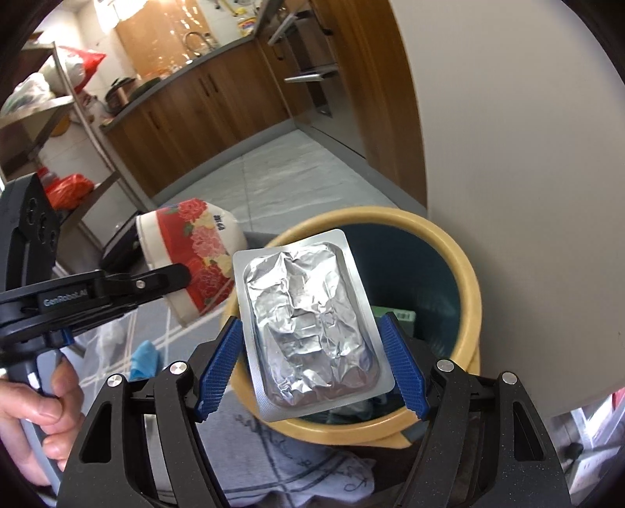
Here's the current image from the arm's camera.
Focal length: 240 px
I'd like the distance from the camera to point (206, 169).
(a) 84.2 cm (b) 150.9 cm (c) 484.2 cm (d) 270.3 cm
b
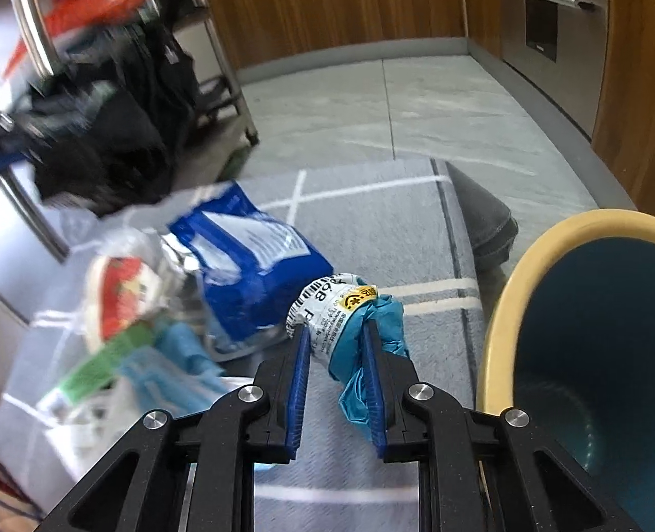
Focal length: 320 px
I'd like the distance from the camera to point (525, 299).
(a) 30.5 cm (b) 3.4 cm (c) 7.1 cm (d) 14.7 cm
d
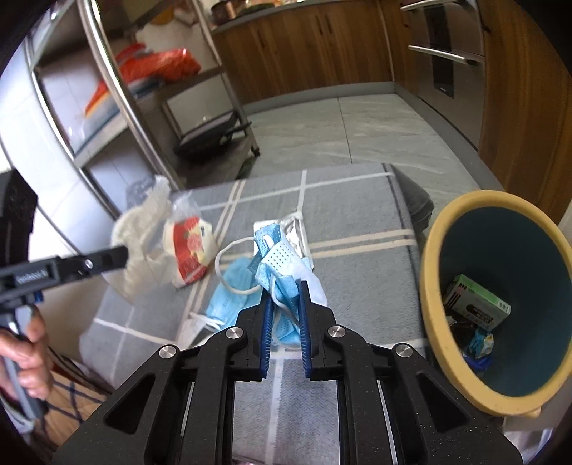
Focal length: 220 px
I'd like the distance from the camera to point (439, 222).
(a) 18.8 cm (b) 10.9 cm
a
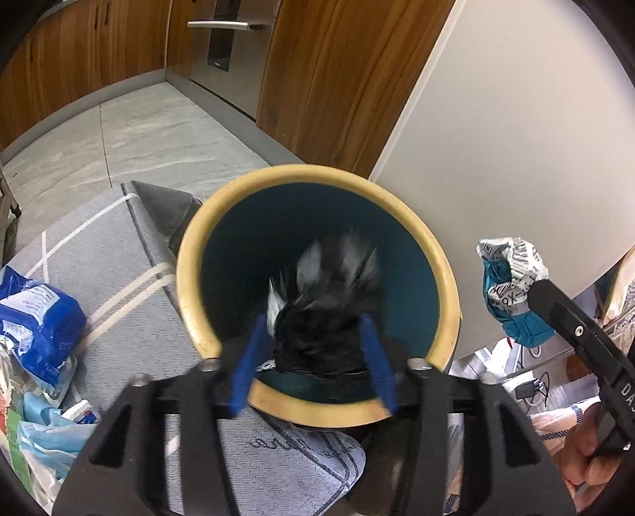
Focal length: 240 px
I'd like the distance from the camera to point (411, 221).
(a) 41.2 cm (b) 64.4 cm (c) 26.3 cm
c
